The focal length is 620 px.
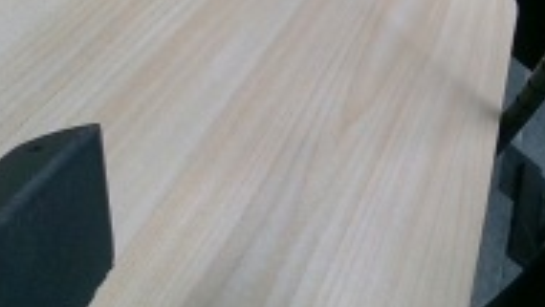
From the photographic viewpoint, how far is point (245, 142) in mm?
199

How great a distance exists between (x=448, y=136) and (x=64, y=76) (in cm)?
15.1

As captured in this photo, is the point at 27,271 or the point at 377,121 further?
the point at 377,121

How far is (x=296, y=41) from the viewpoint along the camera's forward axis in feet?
0.778

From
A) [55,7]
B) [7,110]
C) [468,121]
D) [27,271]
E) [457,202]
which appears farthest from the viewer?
[468,121]

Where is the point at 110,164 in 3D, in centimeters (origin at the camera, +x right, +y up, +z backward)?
(-4.3, -0.3, -17.2)

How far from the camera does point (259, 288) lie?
0.175 metres

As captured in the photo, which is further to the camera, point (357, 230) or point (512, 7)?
point (512, 7)

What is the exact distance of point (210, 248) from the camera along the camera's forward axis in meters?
0.174

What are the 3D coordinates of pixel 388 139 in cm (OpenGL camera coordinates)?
(4.4, 0.6, -23.4)

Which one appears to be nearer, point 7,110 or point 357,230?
point 7,110

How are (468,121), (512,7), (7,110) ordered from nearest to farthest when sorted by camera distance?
(7,110) < (468,121) < (512,7)

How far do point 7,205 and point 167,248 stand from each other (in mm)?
98

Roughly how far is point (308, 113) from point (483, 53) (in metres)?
0.131

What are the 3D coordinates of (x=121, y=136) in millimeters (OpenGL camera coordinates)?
(-42, 5, -179)

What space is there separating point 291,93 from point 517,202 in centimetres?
140.5

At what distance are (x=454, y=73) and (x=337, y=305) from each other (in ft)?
0.469

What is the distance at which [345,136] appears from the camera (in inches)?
8.78

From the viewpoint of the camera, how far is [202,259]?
0.171m

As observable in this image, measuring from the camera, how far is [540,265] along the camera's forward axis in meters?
0.391

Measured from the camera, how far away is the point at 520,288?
408 mm

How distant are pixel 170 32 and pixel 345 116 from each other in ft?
0.227

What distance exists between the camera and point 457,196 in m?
0.235
